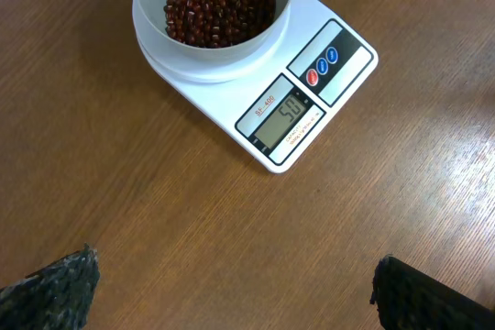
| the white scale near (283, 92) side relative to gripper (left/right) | Right. |
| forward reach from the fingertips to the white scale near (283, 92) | 0.206 m. |
